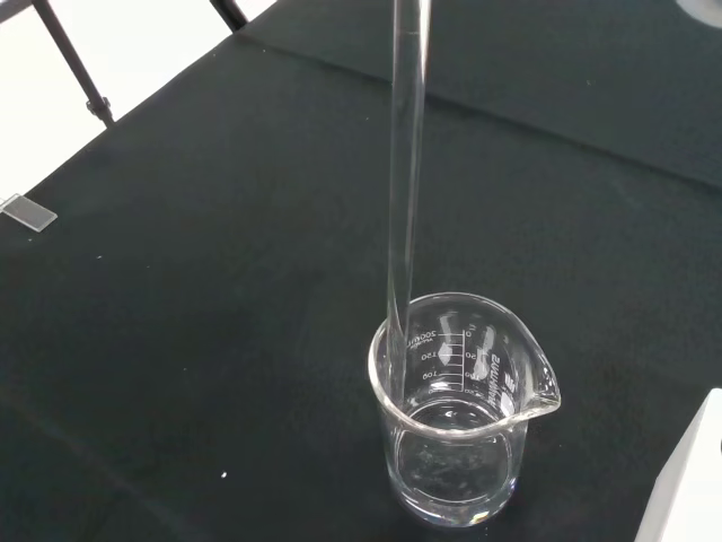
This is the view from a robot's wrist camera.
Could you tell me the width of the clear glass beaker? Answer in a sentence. The clear glass beaker is approximately 7.1 cm in width.
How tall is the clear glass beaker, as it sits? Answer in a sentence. In this pose, the height of the clear glass beaker is 9.3 cm.
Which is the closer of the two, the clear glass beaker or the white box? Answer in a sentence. In the depth comparison of the clear glass beaker and the white box, the closer one is the white box.
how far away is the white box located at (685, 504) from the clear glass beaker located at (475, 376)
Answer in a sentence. In the real scene, the clear glass beaker located at (475, 376) and the white box located at (685, 504) are separated by 11.4 cm, point to point.
